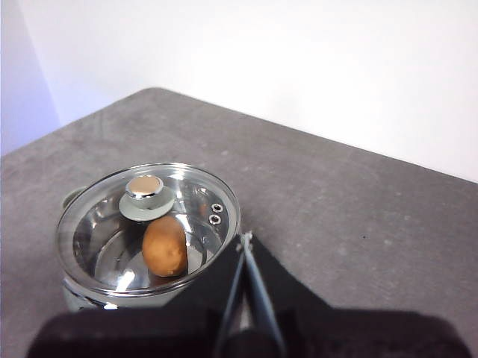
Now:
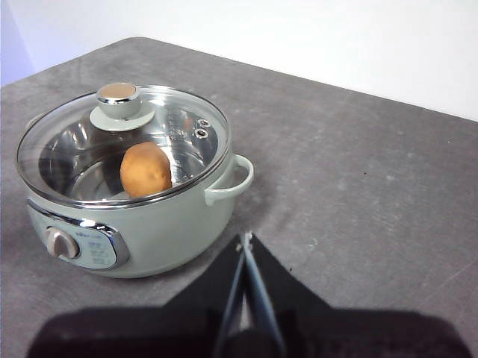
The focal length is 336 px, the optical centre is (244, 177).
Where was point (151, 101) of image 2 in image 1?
[170, 176]
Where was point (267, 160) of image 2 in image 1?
[273, 222]
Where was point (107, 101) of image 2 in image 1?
[134, 195]
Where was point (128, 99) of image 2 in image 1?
[153, 194]
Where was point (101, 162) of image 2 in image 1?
[123, 231]
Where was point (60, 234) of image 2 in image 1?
hidden
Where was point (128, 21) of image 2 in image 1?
[146, 73]
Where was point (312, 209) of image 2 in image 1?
[314, 275]
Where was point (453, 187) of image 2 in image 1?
[447, 253]
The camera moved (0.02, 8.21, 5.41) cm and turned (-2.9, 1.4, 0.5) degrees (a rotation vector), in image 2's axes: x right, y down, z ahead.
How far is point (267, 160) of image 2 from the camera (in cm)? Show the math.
Same point in image 1: (273, 222)
Lens distortion: small
With the camera's turn undone = (273, 222) rotated by (2.9, -1.4, -0.5) degrees = (265, 205)
Shift in y = 205 - 160 = 45 px
Pixels from centre = 205 - 177 = 28 px
Depth = (focal length * move down - pixels from centre * move ahead) / shift = (336 * 8.21 - 28 * 5.41) / 45 = (2758.56 - 151.48) / 45 = 2607.08 / 45 = 57.9 cm
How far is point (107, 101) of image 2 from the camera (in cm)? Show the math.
Same point in image 1: (134, 195)
Lens distortion: small
With the camera's turn undone = (134, 195) rotated by (2.9, -1.4, -0.5) degrees = (125, 179)
Shift in y = 179 - 101 = 78 px
Pixels from centre = 179 - 177 = 2 px
Depth = (focal length * move down - pixels from centre * move ahead) / shift = (336 * 8.21 - 2 * 5.41) / 78 = (2758.56 - 10.82) / 78 = 2747.74 / 78 = 35.2 cm
